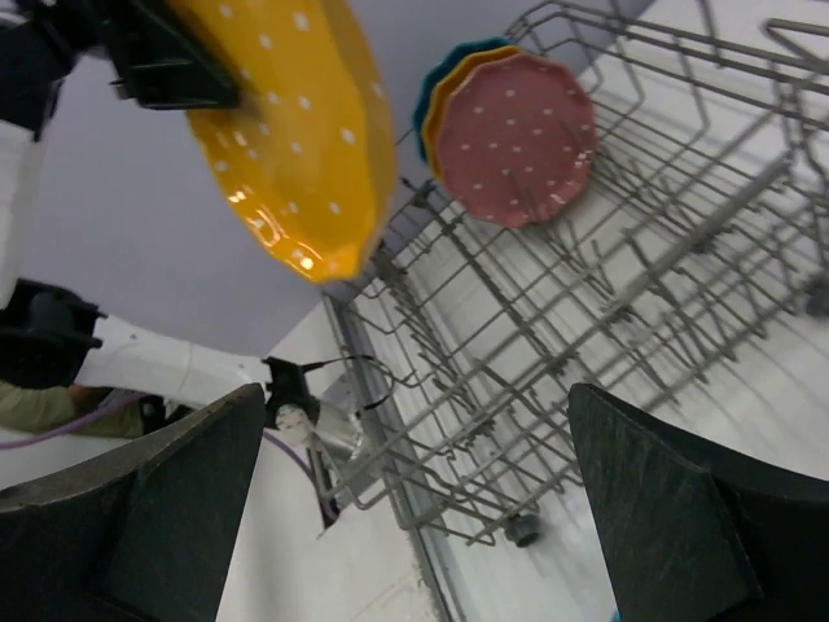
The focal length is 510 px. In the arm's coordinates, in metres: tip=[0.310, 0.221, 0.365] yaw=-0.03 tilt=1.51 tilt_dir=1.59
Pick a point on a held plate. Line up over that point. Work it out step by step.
Held plate: pixel (292, 123)
Where the gripper would land: (723, 578)
Gap right in the image ≈ -0.057 m
Gap up in the image ≈ 0.161 m
Image right, in the arm's axes = (cos(yaw), sin(yaw)) = (cos(-0.03), sin(-0.03)) = (1.000, -0.030)
Image up, in the arm's axes = (-sin(yaw), cos(yaw)) = (0.030, 1.000)
Move = gap right * image right + gap up * image up = -0.057 * (1.000, -0.030) + 0.161 * (0.030, 1.000) = (-0.052, 0.163) m
New position = tip + move = (0.310, 0.221) + (-0.052, 0.163) = (0.258, 0.384) m
Length of the move = sqrt((-0.052)^2 + 0.163^2) = 0.171 m
Lined up before the move (within 0.02 m)? 0.171 >= 0.02, so no
